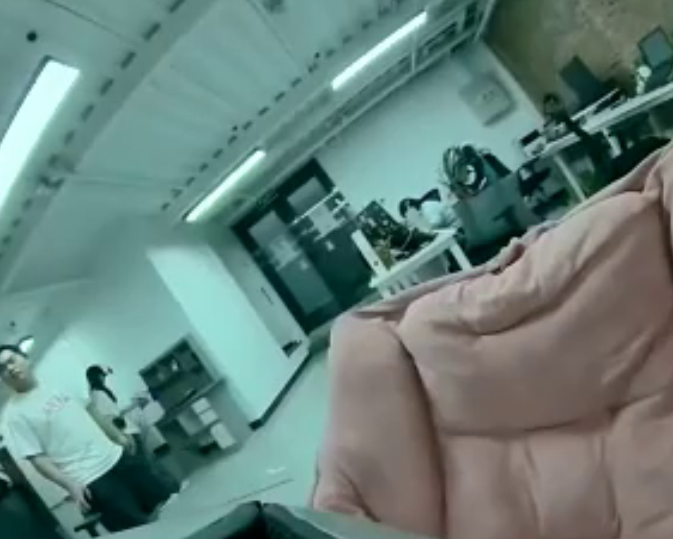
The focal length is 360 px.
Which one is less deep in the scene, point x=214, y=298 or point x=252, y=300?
point x=214, y=298

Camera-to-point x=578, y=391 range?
1.2 ft

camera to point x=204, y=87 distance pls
9.7 ft

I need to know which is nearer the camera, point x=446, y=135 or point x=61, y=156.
point x=61, y=156

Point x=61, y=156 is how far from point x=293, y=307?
12.3 ft

